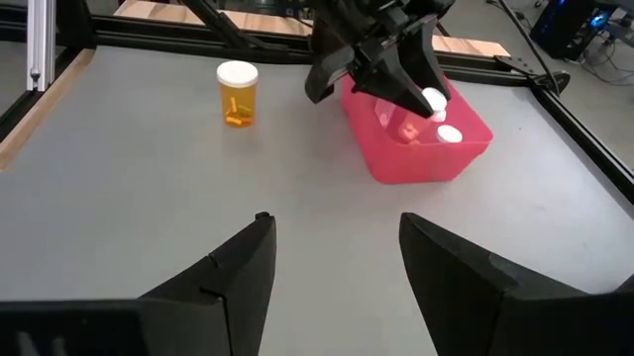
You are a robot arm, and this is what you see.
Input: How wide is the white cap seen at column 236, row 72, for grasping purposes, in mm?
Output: around 44 millimeters
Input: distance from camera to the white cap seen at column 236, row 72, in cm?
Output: around 36 centimeters
